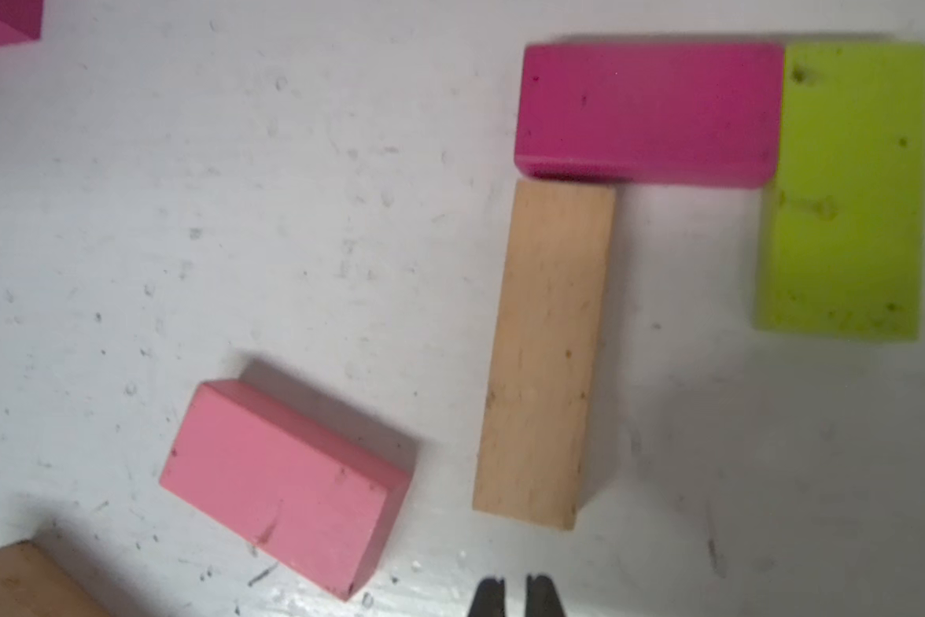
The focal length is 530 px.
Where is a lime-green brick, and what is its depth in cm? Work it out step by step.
Position in the image: (845, 198)
Opposite edges: (836, 336), (855, 41)
Size in pixels = sqrt((855 - 836)^2 + (336 - 41)^2) = 296 px
Actual size ≈ 6.1 cm
Distance from the camera = focal length * actual size / size in pixels = 530 * 6.1 / 296 = 10.9 cm
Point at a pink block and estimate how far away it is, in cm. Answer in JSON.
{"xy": [263, 467], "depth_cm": 13.6}
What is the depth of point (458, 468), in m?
0.141
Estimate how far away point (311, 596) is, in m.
0.146
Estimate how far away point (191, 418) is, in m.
0.140
